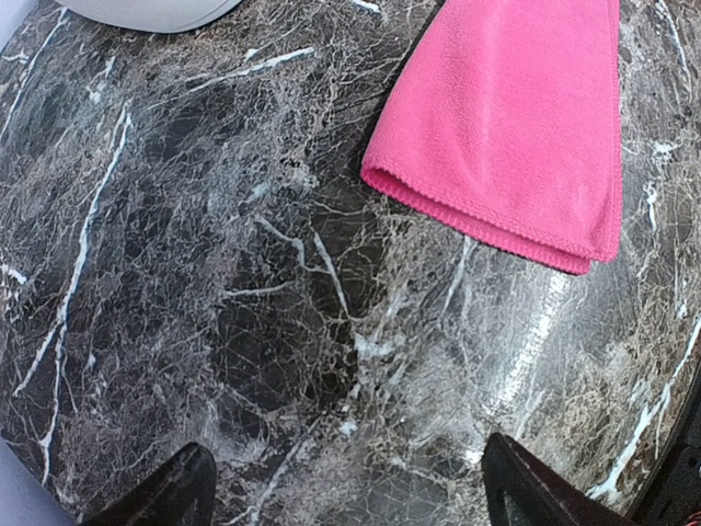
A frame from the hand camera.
What's the camera depth reading for the spot at column 119, row 126? Give it in m.
=> 0.216
I'd like the distance from the camera to the spot at column 82, row 19. Give it in m.
=> 0.242
Figure out whether the spot at column 596, row 279 or the spot at column 325, row 94 is nearer the camera.
=> spot at column 596, row 279
What's the range from the camera to the spot at column 482, row 218? Give it in m.
=> 0.178
Can you measure the spot at column 482, row 218 to the spot at column 139, row 125? Give it in m.
=> 0.220
What's the depth to the spot at column 139, row 125? Give it in m.
=> 0.214
Let me know the depth of the spot at column 408, row 63. Give it in m.
=> 0.197
